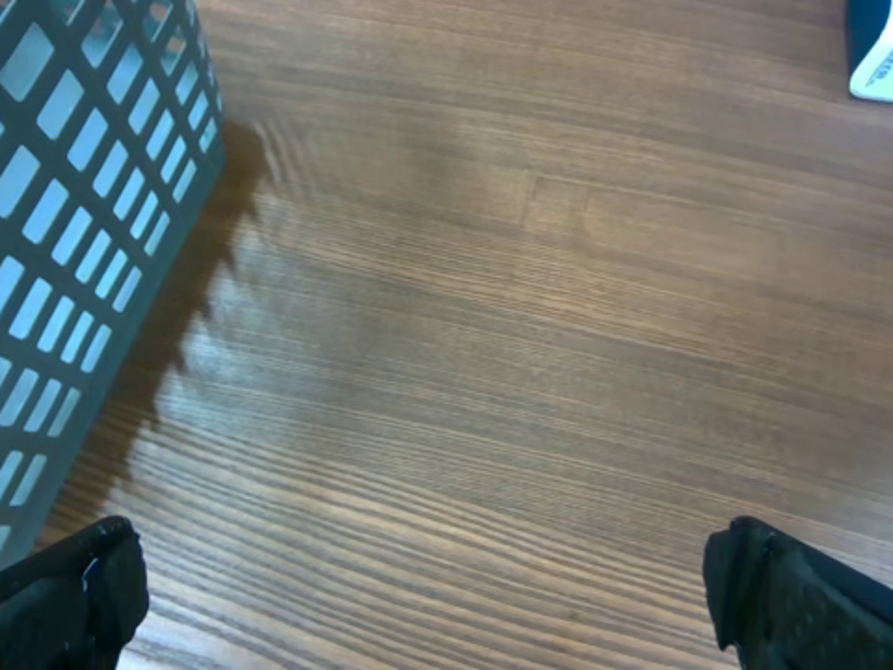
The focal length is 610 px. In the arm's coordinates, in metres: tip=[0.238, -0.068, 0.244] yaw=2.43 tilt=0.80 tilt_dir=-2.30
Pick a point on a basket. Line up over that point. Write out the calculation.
Basket: pixel (30, 108)
Spot straight below the gripper: (426, 551)
Error right in the picture ≈ -0.146 m
Error up in the picture ≈ 0.151 m
Picture right, in the arm's axes = (cos(yaw), sin(yaw)) = (cos(2.43), sin(2.43)) = (-0.757, 0.653)
Picture up, in the arm's axes = (-sin(yaw), cos(yaw)) = (-0.653, -0.757)
Move = error right * picture right + error up * picture up = -0.146 * (-0.757, 0.653) + 0.151 * (-0.653, -0.757) = (0.012, -0.210) m
Target = tip + move = (0.238, -0.068) + (0.012, -0.210) = (0.250, -0.278) m
Distance to move = sqrt(0.012^2 + (-0.210)^2) = 0.210 m
Lined up before moving (within 0.02 m)? 0.210 >= 0.02, so no
